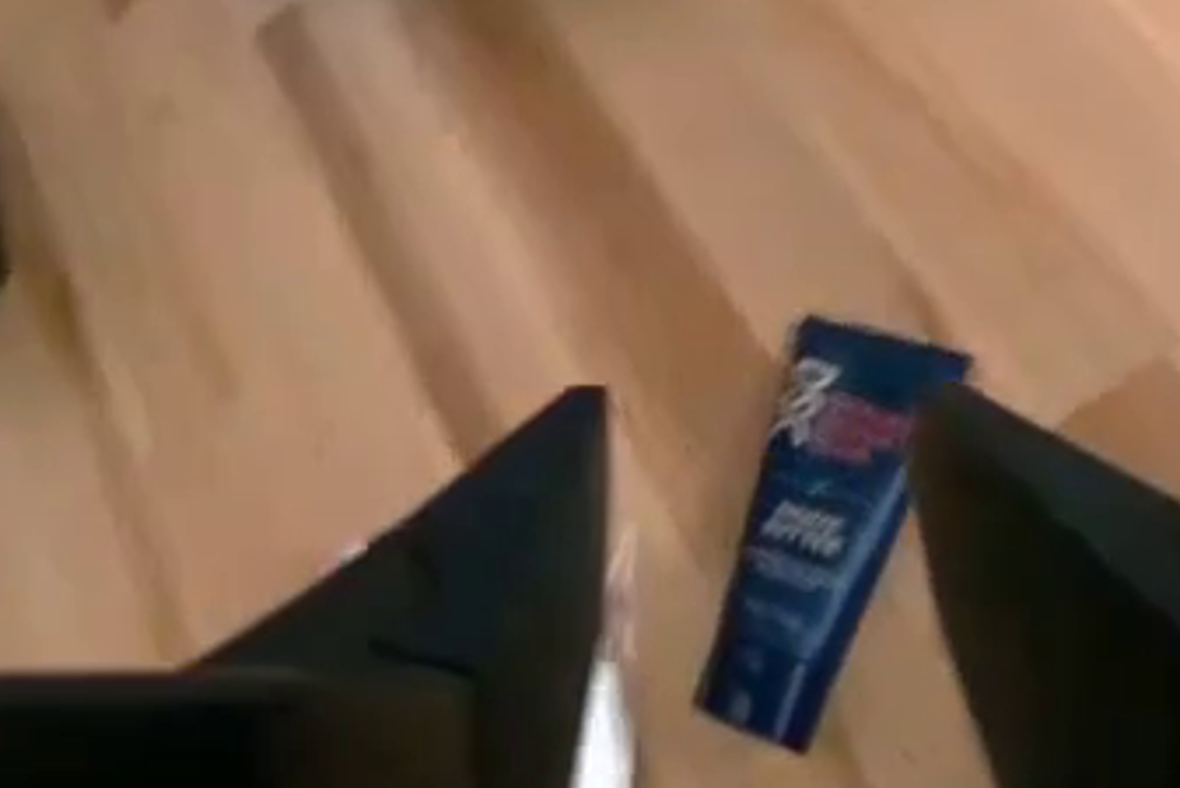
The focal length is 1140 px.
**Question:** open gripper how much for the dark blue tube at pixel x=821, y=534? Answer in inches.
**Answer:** About 1.4 inches.

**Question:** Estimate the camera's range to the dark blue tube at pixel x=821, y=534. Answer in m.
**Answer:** About 0.266 meters.

